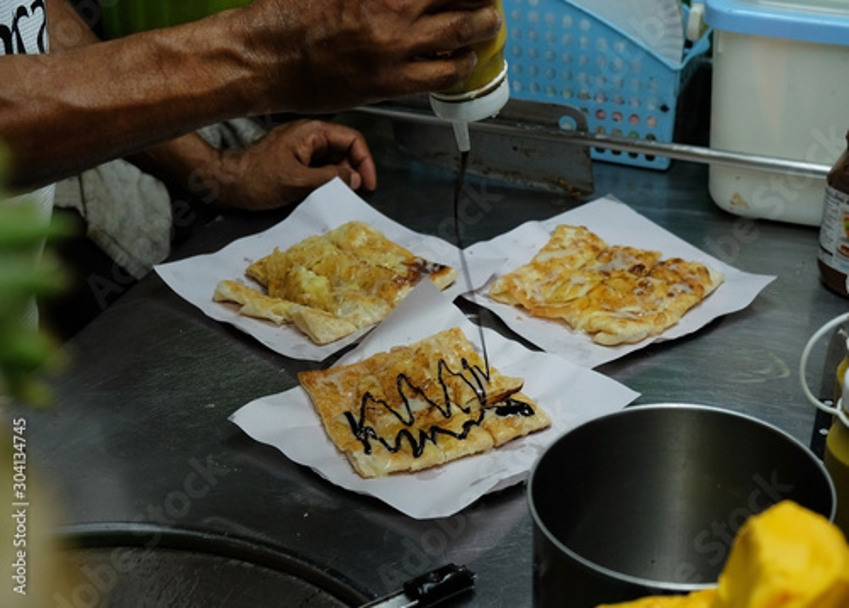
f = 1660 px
real length of the white paper sheet near (459, 476)? Give it in m.
About 0.31 metres
